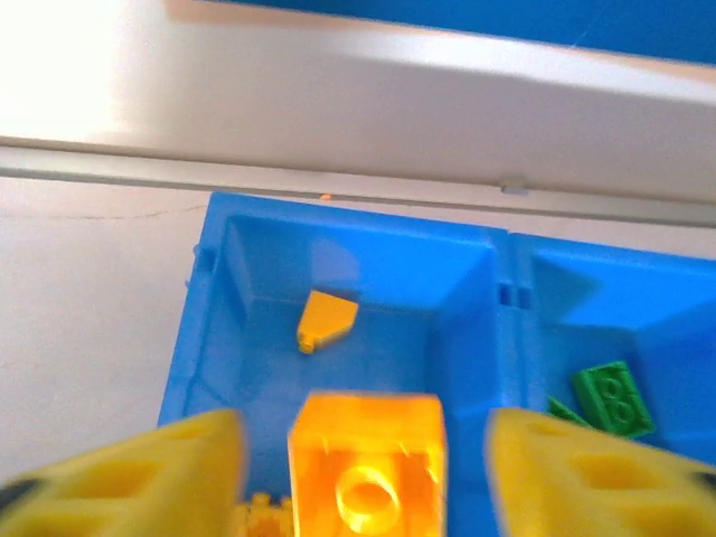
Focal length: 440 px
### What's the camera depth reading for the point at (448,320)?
Approximately 27.6 cm.

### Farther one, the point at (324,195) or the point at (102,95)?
The point at (324,195).

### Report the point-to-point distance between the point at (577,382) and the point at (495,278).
Approximately 14.0 cm.

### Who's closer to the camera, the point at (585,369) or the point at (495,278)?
The point at (495,278).

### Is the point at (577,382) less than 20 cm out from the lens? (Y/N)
N.

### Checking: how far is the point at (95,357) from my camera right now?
Approximately 28.0 cm.

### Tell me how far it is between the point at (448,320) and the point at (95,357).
Approximately 22.6 cm.

